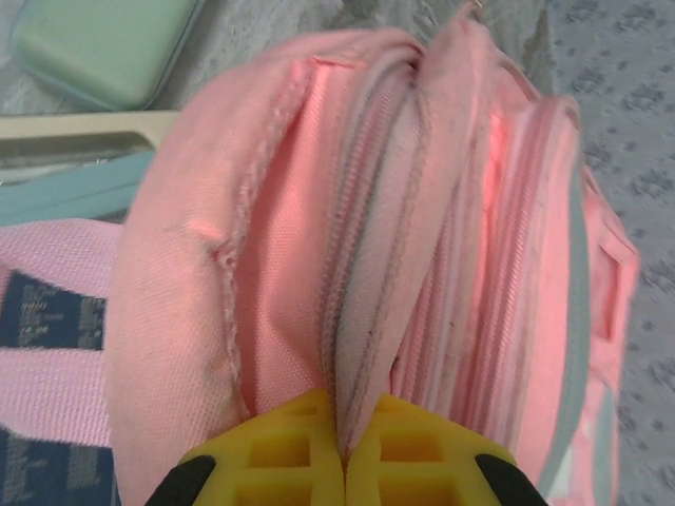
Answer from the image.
Where along the depth axis is the point at [340, 445], counting from the camera (m)? Digits only.
0.066
Where along the depth axis is the point at [375, 269], counting from the camera (m)? Digits only.
0.082
Where along the depth axis is the point at [622, 454], counting from the camera (m)? Digits only.
0.501
